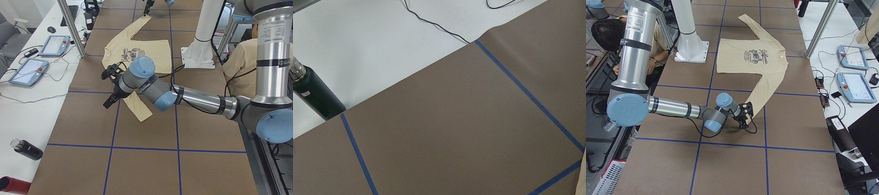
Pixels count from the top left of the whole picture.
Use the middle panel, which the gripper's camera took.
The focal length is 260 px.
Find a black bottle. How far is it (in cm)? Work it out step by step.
Location: (312, 92)
Edge pixels: (299, 97), (320, 78)
Span in the image = sqrt((320 - 299)^2 + (97 - 78)^2) = 28 px
Actual span: about 6.9 cm
Distance from the camera = focal length * actual span / span in the image = 260 * 6.9 / 28 = 64.1 cm
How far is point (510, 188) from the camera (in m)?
0.503
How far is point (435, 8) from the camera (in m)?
0.951
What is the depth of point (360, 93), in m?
0.813
